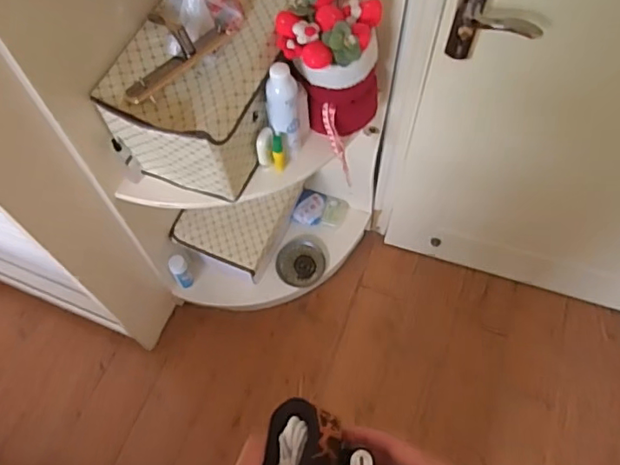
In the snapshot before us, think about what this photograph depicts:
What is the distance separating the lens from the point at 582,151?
1.368m

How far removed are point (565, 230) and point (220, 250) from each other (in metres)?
0.965

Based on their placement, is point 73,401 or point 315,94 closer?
point 315,94

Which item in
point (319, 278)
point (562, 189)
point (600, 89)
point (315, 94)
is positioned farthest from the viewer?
point (319, 278)

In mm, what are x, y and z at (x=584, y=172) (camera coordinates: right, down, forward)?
(703, -158, 1400)

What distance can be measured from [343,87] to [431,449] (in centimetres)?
106.4

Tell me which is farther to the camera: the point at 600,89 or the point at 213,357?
the point at 213,357

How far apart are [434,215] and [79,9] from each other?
1128mm

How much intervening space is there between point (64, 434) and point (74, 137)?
0.933 meters

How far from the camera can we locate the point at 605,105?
126.2 cm

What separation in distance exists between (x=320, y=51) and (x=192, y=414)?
1.139 m

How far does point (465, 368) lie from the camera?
1660mm

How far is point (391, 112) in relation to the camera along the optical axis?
126.2 cm

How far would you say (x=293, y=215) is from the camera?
1.666 m

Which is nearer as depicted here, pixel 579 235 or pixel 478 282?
pixel 579 235

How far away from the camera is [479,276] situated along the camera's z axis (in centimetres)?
174.7

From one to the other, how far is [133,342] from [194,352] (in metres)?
0.186

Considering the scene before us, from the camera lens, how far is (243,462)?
0.459 meters

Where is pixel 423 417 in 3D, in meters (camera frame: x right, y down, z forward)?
(0.315, 0.512, 1.587)

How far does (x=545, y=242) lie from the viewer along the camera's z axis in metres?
1.610

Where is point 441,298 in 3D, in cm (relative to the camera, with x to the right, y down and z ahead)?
(40.8, 20.0, 173.1)

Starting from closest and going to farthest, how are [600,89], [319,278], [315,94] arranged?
[315,94]
[600,89]
[319,278]

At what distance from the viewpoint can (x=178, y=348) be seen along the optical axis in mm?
1655
